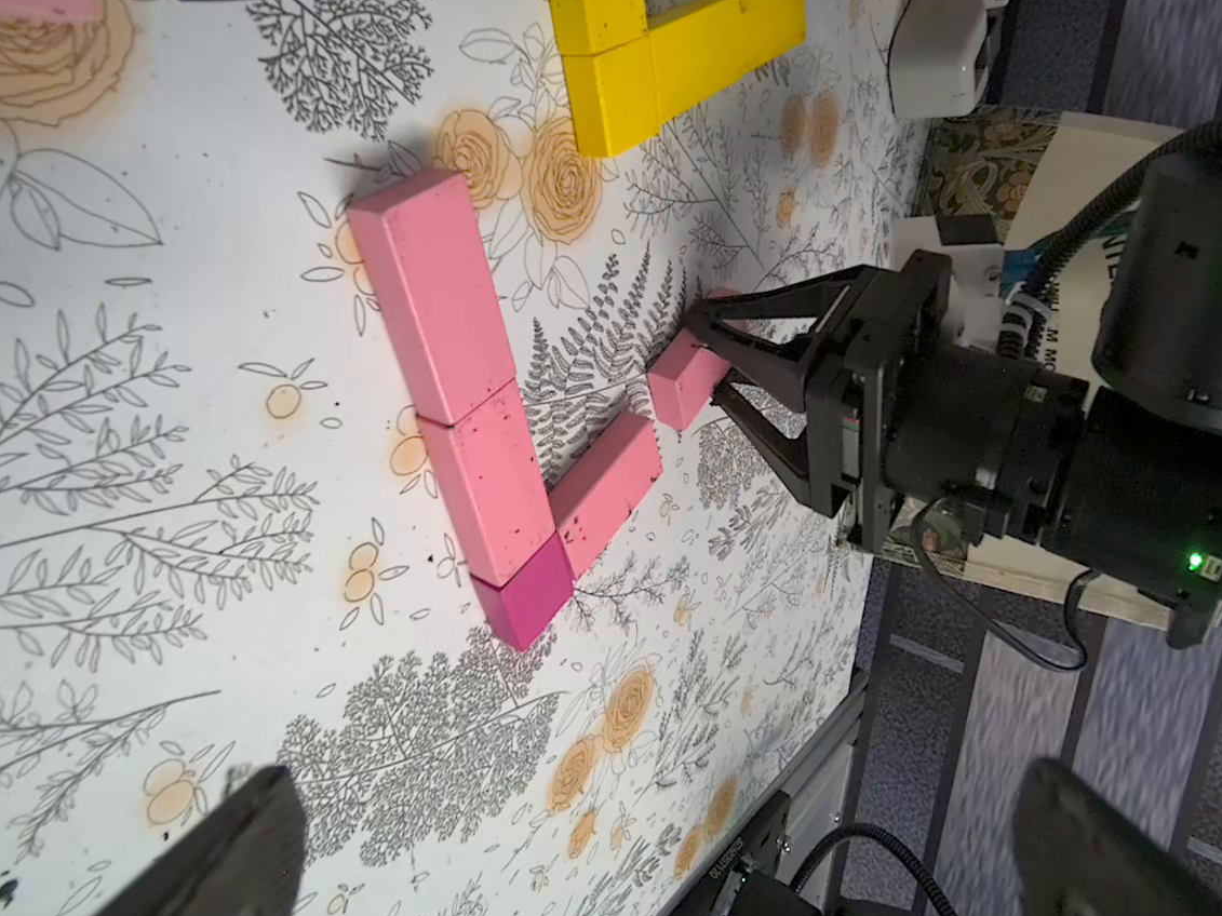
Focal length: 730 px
**Which way does the pink block at 412,226 slide in the picture if it's pulled toward the matte pink brick at 599,490, right or left?**
right

**To guide a person at the camera from the pink block at 412,226 to the matte pink brick at 599,490, do I say go left or right?**
right

**With only the camera's flash lighting them and equally reflective surfaces, which should I tell someone will look dimmer, the pink block at 412,226 or the matte pink brick at 599,490?**
the matte pink brick

**With equal real widths, which would appear narrower in the image: the pink block at 412,226 or the matte pink brick at 599,490?**
the matte pink brick

